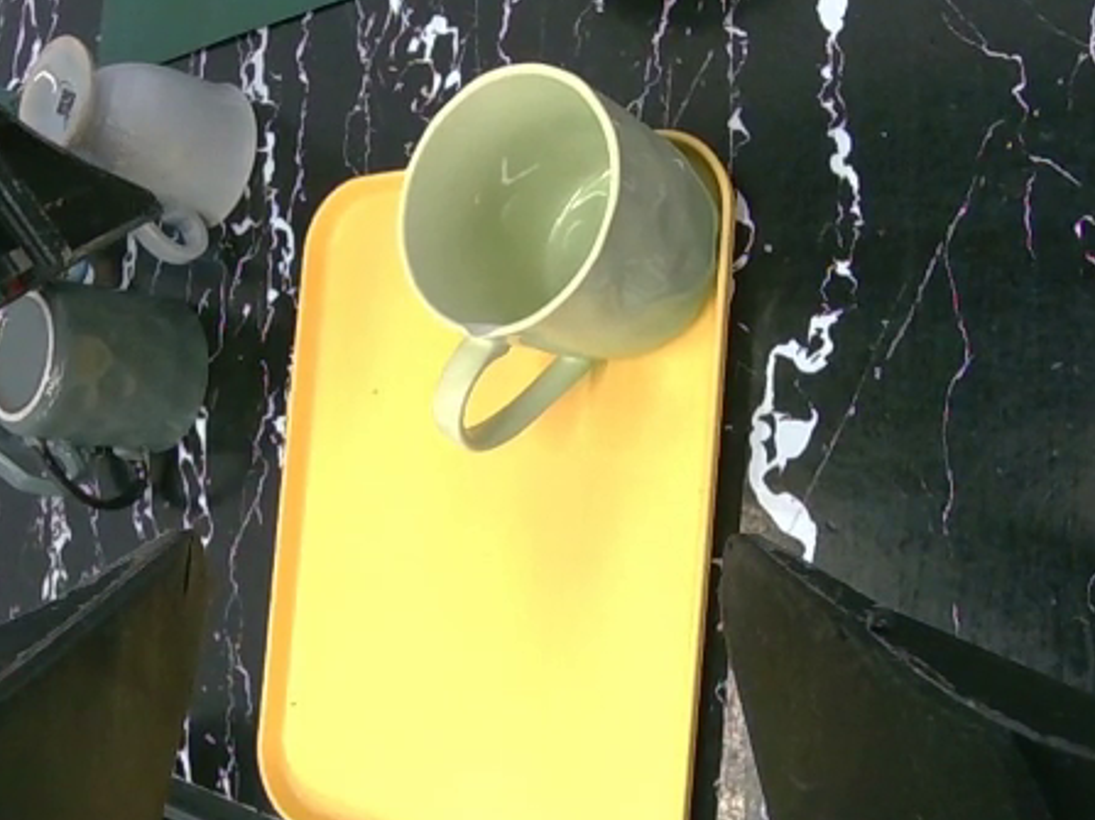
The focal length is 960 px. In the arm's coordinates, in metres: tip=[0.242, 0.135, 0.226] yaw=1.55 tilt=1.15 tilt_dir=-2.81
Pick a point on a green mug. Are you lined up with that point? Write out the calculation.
Green mug: at (557, 226)
Spot straight below the gripper: (869, 563)
Error right in the image ≈ -0.105 m
Error up in the image ≈ 0.136 m
Image right, in the arm's axes = (cos(yaw), sin(yaw)) = (cos(1.55), sin(1.55)) = (0.021, 1.000)
Image up, in the arm's axes = (-sin(yaw), cos(yaw)) = (-1.000, 0.021)
Move = error right · image right + error up · image up = -0.105 · (0.021, 1.000) + 0.136 · (-1.000, 0.021) = (-0.138, -0.102) m
Target = tip + move = (0.242, 0.135) + (-0.138, -0.102) = (0.104, 0.033) m
Length of the move = √((-0.138)² + (-0.102)²) = 0.172 m
Lined up (within 0.02 m)? 0.172 ≥ 0.02, so no
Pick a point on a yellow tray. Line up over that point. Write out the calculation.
Yellow tray: at (488, 625)
Spot straight below the gripper: (869, 563)
Error right in the image ≈ -0.155 m
Error up in the image ≈ -0.022 m
Image right, in the arm's axes = (cos(yaw), sin(yaw)) = (cos(1.55), sin(1.55)) = (0.021, 1.000)
Image up, in the arm's axes = (-sin(yaw), cos(yaw)) = (-1.000, 0.021)
Move = error right · image right + error up · image up = -0.155 · (0.021, 1.000) + (-0.022) · (-1.000, 0.021) = (0.019, -0.155) m
Target = tip + move = (0.242, 0.135) + (0.019, -0.155) = (0.261, -0.020) m
Length of the move = √(0.019² + (-0.155)²) = 0.156 m
Already lined up (within 0.02 m)? 0.156 ≥ 0.02, so no
